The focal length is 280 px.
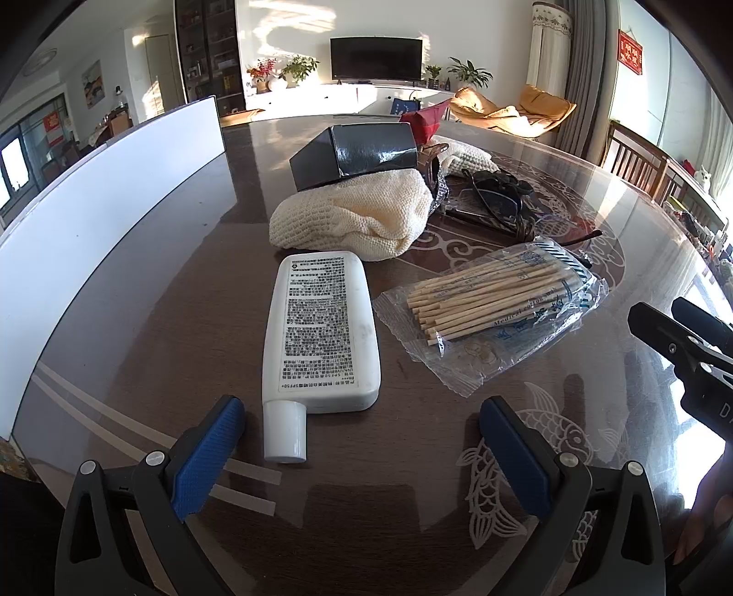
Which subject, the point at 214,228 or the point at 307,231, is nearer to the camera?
the point at 307,231

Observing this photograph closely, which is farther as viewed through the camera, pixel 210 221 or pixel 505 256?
pixel 210 221

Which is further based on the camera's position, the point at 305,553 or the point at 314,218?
the point at 314,218

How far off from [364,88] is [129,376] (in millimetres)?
2914

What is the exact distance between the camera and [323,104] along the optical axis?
2178 mm

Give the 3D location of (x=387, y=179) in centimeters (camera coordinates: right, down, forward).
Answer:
(1.5, -7.2, 13.4)

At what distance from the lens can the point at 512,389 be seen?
0.11 m

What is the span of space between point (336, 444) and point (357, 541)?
0.04 m

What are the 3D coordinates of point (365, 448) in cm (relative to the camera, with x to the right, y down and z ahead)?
(0.3, 5.1, 10.1)

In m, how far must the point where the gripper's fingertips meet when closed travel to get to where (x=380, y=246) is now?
0.07

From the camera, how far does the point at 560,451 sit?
0.303 ft

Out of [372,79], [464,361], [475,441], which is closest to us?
[475,441]

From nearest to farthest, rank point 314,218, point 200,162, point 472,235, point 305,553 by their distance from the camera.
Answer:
point 305,553 < point 314,218 < point 472,235 < point 200,162

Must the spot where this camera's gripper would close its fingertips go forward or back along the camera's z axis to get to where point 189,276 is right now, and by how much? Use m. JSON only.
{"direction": "forward", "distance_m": 0.035}

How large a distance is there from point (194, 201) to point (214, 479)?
270 millimetres

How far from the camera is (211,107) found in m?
0.29

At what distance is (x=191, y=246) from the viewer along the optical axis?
0.19 meters

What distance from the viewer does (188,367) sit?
0.401 ft

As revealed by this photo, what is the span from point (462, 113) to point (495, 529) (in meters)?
2.00

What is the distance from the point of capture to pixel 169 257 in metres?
0.18

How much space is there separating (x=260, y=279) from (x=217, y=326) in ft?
0.13

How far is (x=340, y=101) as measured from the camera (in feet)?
7.02

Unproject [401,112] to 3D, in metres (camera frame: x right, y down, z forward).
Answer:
(0.377, -1.827, 2.010)

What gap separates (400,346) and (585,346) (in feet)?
0.38

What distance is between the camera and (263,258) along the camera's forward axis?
0.17 metres

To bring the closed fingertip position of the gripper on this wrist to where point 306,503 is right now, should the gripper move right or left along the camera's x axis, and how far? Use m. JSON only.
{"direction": "left", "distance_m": 0.019}

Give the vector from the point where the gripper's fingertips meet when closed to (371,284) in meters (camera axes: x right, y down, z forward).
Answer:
(0.007, -0.052, 0.023)
